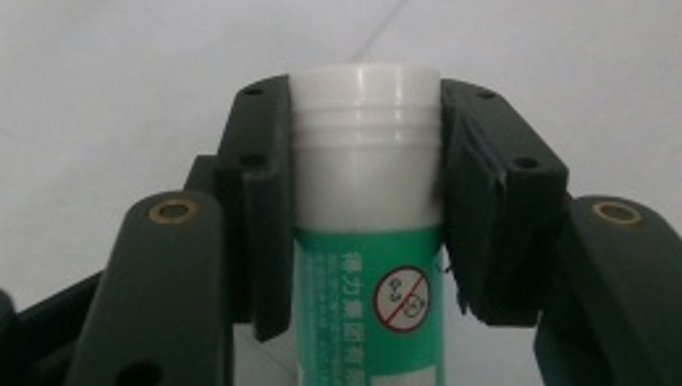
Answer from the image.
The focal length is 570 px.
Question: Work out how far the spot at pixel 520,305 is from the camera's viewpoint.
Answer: about 0.084 m

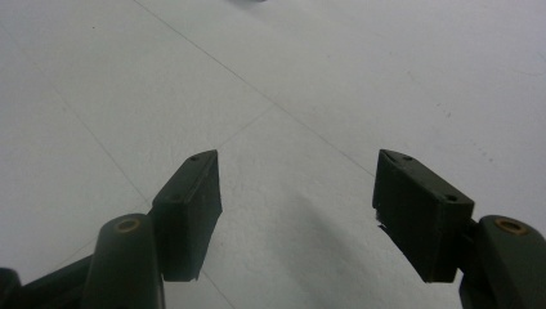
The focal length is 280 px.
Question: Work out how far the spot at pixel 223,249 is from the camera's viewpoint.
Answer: about 0.130 m

